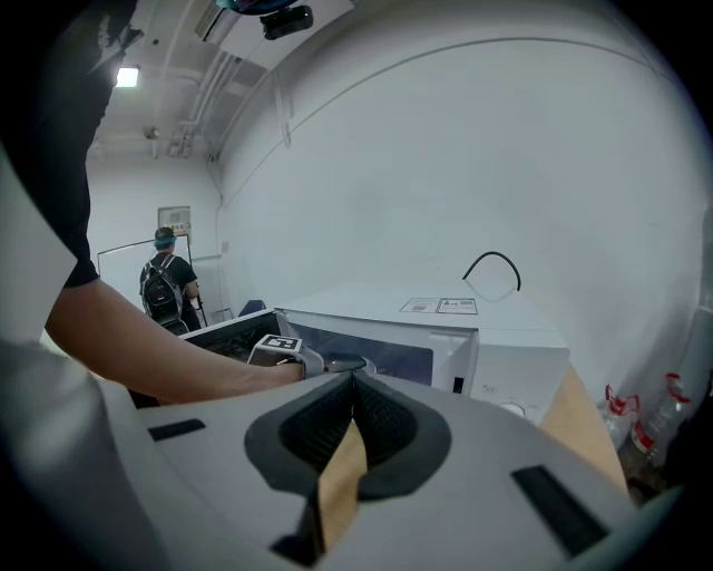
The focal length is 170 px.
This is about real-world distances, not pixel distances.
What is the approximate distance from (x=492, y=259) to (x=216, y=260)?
268.8 centimetres

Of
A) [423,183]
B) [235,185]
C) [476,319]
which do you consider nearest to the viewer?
[476,319]

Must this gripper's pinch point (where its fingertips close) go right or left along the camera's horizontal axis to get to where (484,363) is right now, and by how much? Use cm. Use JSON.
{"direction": "right", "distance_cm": 10.6}

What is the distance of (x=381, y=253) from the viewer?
750 mm

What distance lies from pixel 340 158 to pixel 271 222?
727 millimetres

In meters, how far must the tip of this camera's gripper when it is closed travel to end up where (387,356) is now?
0.36

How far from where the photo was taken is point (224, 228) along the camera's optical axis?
70.12 inches

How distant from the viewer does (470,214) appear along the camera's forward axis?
52.0 cm

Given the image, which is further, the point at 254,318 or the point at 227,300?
the point at 227,300

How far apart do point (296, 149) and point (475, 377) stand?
4.395ft

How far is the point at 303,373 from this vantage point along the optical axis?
0.21m

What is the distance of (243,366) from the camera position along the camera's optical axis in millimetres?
167

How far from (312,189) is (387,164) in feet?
1.52

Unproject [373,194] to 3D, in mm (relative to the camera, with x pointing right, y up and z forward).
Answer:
(76, 414, 705)

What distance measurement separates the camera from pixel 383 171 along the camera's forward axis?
0.65 m

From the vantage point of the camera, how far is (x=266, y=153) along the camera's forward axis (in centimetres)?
107.0

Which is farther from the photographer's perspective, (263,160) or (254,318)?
(263,160)

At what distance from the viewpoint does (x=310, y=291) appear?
3.507 ft

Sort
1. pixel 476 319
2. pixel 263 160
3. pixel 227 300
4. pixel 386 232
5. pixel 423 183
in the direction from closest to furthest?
1. pixel 476 319
2. pixel 423 183
3. pixel 386 232
4. pixel 263 160
5. pixel 227 300

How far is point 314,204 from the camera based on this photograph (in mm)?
900

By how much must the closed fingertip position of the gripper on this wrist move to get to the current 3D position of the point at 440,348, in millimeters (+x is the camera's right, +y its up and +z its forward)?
(92, -11, 49)

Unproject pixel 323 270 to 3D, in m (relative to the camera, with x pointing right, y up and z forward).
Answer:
(-0.195, 0.090, 0.966)

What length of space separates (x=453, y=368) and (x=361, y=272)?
0.70m

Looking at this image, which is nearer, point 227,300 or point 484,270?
point 484,270

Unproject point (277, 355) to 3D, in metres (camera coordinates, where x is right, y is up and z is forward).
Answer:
(-0.113, -0.099, 0.217)

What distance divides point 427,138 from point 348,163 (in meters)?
0.39

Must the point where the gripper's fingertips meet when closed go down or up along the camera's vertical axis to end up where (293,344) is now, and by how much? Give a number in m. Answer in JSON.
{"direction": "down", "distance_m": 0.039}
